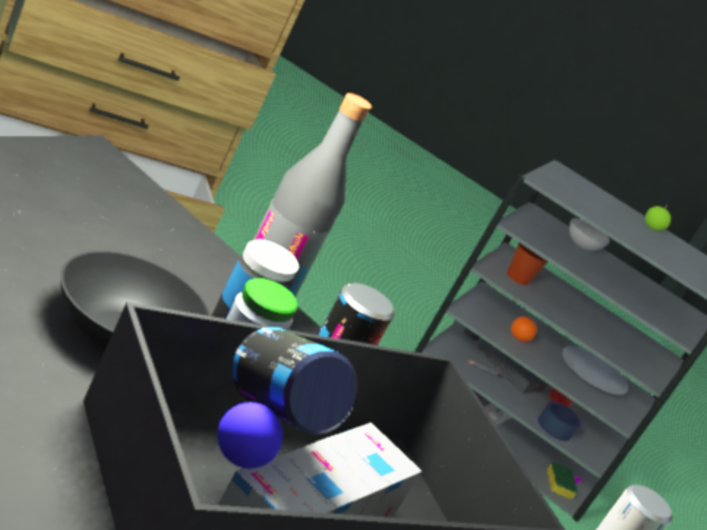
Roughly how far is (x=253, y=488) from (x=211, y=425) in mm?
181

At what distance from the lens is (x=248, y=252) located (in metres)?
1.16

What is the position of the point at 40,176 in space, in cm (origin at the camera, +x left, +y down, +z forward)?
(39.6, -11.2, 138.3)

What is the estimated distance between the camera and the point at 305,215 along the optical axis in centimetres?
122.8

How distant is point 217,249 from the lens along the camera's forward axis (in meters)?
1.43

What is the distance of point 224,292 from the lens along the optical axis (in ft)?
3.89

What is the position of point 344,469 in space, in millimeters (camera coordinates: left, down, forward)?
(8, 191, 1014)

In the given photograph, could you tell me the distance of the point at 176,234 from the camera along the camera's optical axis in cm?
141.6

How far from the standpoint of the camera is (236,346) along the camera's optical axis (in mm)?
1068

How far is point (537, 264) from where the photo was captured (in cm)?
272.2

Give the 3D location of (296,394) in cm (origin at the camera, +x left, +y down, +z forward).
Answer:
(4.8, 11.0, 92.1)

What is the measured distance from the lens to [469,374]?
9.243ft

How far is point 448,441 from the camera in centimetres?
116.7
